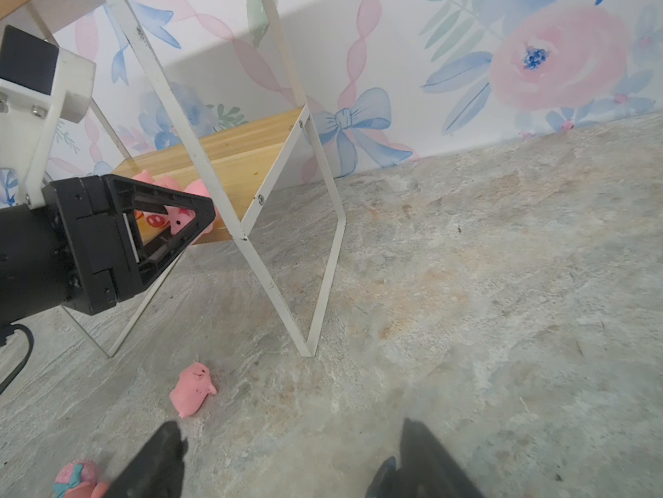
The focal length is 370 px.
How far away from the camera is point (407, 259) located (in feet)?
1.39

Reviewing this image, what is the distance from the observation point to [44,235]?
179 millimetres

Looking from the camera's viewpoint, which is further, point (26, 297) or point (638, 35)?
point (638, 35)

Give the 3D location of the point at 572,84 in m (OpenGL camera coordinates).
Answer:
(0.307, 0.198, -0.498)

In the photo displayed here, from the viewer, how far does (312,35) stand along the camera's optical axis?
50.7 centimetres

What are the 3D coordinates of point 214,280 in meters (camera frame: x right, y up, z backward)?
(-0.169, -0.040, -0.511)

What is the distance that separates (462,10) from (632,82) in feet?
0.74

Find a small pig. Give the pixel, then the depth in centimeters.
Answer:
(192, 389), 35.2 centimeters

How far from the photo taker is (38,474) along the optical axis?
1.192ft

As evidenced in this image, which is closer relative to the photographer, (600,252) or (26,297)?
(26,297)

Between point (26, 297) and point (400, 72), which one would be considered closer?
point (26, 297)

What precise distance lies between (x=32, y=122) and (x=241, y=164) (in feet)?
0.58

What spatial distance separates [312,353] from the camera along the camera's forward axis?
0.36m

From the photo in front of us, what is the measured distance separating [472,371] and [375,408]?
8.3cm

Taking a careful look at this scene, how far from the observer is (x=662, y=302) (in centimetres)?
30.7

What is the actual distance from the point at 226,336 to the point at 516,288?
30.4 centimetres

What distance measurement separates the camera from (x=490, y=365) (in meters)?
0.31

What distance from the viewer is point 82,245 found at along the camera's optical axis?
17.3 cm
